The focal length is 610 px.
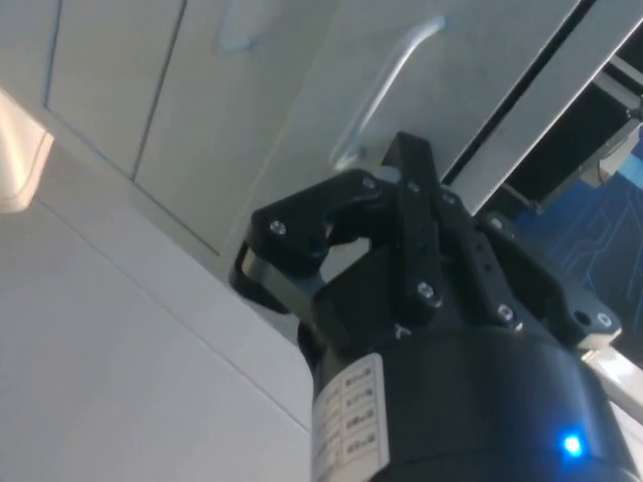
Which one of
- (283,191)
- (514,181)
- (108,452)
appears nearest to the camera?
(283,191)

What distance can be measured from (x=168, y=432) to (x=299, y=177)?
910mm

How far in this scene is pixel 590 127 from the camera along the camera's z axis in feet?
7.182

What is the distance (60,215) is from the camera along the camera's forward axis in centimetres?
121.2

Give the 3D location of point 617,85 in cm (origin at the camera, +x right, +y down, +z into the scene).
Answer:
(96.5, -54.6, 202.4)

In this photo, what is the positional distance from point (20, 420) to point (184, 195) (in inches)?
36.02

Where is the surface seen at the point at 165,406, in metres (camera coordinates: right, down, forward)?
(-0.288, 0.281, 1.117)

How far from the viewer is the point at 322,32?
27.2 centimetres

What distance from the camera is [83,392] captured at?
3.644ft

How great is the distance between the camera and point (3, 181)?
0.527 metres

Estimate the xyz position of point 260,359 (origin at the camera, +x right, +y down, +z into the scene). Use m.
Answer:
(-0.120, 0.208, 1.172)

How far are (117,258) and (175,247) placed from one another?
4.41 inches

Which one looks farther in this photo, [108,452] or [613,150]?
[613,150]

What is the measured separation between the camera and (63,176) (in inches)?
48.80

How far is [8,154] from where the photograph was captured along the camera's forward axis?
0.512 meters

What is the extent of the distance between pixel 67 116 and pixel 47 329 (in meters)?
0.863

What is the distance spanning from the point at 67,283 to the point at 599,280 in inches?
92.00

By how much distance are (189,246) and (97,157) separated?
81 millimetres

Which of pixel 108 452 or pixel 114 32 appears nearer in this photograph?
pixel 114 32

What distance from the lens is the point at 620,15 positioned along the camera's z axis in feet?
0.693

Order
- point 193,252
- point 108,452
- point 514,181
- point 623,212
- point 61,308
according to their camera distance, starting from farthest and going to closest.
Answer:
1. point 623,212
2. point 514,181
3. point 61,308
4. point 108,452
5. point 193,252

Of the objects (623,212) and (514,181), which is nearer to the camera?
(514,181)

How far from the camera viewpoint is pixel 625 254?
282.5 cm
